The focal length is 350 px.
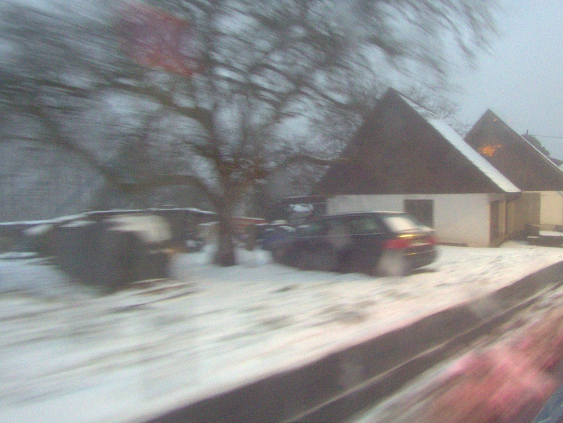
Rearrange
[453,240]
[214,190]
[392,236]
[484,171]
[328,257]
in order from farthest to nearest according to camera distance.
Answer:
[453,240], [484,171], [214,190], [328,257], [392,236]

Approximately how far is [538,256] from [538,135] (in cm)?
3260

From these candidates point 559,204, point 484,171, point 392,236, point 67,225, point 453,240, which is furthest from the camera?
point 559,204

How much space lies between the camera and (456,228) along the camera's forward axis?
15.6m

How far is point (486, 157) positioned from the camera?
729 inches

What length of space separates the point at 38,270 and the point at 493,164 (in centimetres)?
2036

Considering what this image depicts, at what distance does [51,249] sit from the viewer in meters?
12.6

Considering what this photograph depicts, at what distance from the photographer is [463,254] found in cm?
1093

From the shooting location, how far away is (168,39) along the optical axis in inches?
44.6

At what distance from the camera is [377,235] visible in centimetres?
659

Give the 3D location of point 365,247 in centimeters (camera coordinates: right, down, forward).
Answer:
(169, 70, 691)

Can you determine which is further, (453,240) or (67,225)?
(453,240)

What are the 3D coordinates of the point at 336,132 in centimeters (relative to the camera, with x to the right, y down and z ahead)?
(140, -194, 879)

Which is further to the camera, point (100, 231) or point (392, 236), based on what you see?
point (100, 231)

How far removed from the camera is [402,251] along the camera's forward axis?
648 centimetres

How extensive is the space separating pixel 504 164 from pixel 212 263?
18.0 meters

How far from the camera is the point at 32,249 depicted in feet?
52.8

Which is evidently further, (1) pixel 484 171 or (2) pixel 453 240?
(2) pixel 453 240

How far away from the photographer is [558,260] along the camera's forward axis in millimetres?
9622

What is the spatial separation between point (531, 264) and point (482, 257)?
44.7 inches

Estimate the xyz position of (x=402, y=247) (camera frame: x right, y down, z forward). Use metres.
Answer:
(2.29, 0.65, 6.52)

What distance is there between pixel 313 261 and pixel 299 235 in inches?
34.4

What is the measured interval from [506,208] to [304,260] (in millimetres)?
16004
